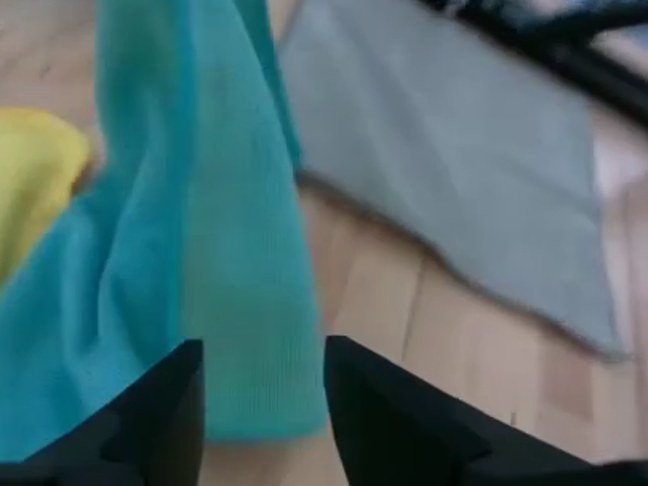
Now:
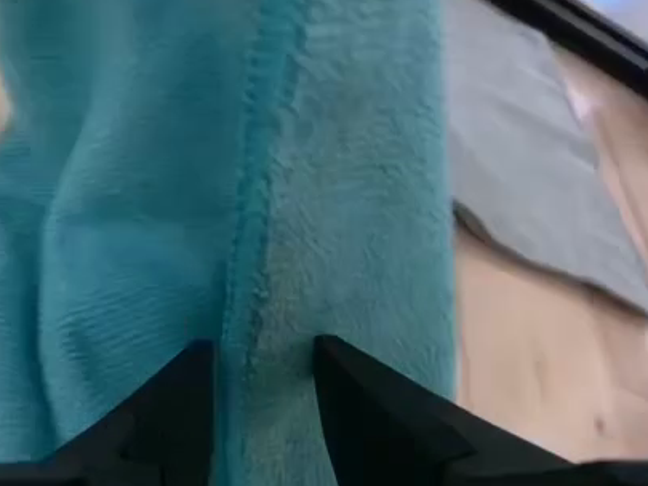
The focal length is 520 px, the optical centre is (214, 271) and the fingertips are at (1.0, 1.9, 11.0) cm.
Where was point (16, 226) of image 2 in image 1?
[104, 225]
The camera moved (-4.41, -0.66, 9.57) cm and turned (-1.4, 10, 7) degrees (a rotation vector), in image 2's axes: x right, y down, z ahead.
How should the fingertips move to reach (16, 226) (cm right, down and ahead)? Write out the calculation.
Match in image 1: (104, 225)
Lens distortion: small, but the shift is too small to rely on once the turn is undone
Depth by eye ≈ 14.1 cm
Right of the camera = (x − centre x) × depth / focal length = (16 − 214) × 14.1 / 520 = -5.4 cm
Down from the camera = (y − centre y) × depth / focal length = (226 − 271) × 14.1 / 520 = -1.2 cm
From the fingertips = (right, down, depth) − fingertips = (-5.4, -1.2, 14.1) − (1.0, 1.9, 11.0) = (-6.4, -3.1, 3.1) cm
Between the fingers? no
